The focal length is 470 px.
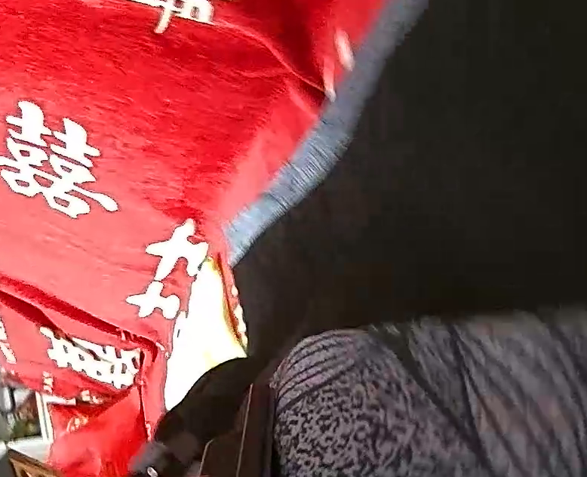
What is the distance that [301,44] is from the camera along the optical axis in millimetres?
391

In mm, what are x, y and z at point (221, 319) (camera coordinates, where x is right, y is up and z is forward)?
(-88, -98, 551)

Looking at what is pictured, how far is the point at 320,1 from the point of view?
0.363 meters

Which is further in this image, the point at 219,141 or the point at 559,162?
the point at 219,141

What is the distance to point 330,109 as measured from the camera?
337 millimetres

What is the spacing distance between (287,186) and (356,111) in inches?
4.57

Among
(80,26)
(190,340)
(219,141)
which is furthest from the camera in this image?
(190,340)

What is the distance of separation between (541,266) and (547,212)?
23 mm

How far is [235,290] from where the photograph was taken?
491 millimetres

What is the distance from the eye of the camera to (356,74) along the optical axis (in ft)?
0.998

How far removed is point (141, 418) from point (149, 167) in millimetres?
1061

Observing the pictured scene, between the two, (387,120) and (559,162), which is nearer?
(559,162)

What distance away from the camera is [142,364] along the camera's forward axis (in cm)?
122.1

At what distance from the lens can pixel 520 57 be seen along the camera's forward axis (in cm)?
17.6

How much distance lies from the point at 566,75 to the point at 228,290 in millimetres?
462

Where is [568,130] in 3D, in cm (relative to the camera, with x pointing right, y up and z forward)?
(11.0, 4.5, 15.8)

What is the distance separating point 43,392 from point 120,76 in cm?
161.7

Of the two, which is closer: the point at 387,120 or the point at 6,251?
the point at 387,120

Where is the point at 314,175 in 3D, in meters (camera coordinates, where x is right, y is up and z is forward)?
(0.016, 0.049, 0.357)

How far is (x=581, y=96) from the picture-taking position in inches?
5.91

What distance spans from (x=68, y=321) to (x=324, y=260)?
2.854 ft

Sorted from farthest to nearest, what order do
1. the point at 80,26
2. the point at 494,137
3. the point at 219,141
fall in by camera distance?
1. the point at 219,141
2. the point at 80,26
3. the point at 494,137

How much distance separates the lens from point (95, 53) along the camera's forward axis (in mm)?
403
